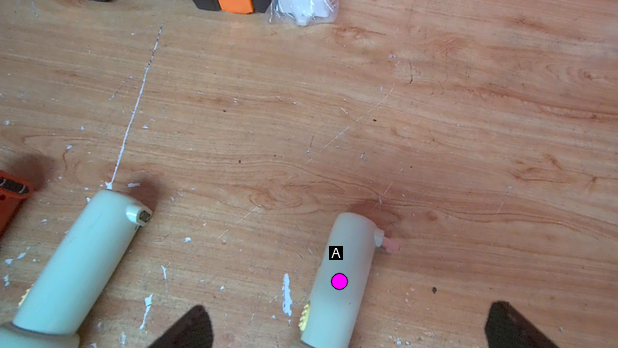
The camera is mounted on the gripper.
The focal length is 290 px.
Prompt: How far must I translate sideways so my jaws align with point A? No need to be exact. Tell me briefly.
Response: Something like 8 millimetres left.

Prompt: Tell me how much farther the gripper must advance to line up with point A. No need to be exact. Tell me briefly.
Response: Roughly 82 millimetres.

